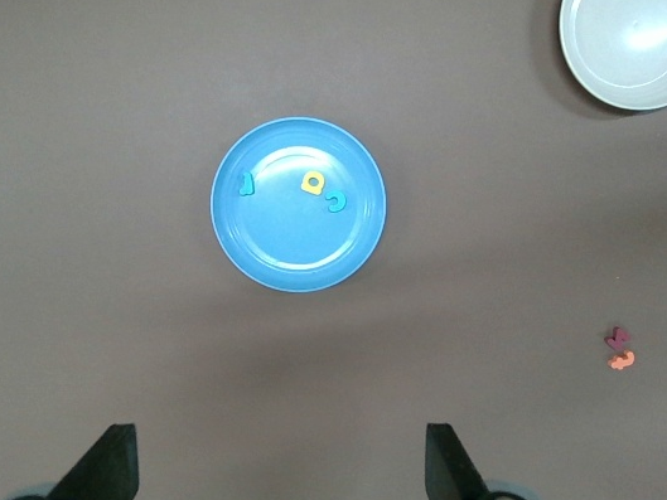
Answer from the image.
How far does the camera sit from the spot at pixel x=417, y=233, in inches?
23.3 inches
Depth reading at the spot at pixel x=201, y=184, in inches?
22.2 inches
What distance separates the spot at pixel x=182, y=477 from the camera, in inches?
24.2 inches
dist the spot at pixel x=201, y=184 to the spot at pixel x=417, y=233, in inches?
10.3 inches
